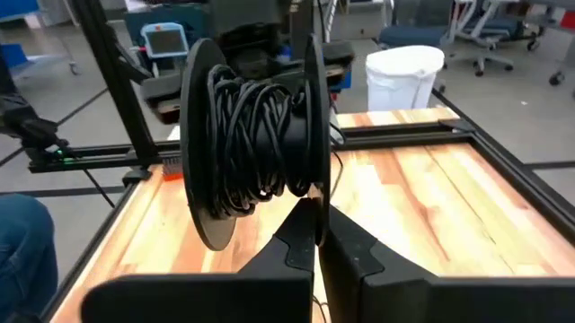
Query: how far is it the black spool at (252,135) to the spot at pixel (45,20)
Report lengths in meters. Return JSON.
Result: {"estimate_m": 5.96}
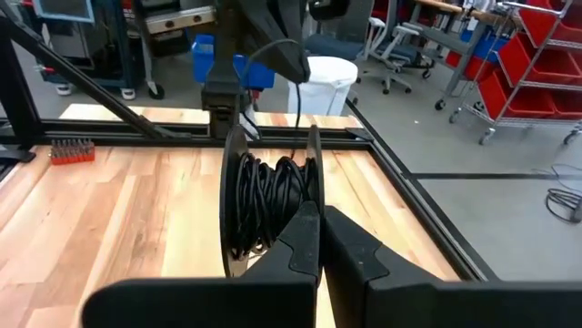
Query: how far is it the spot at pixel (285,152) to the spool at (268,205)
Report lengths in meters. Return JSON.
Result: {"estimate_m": 0.56}
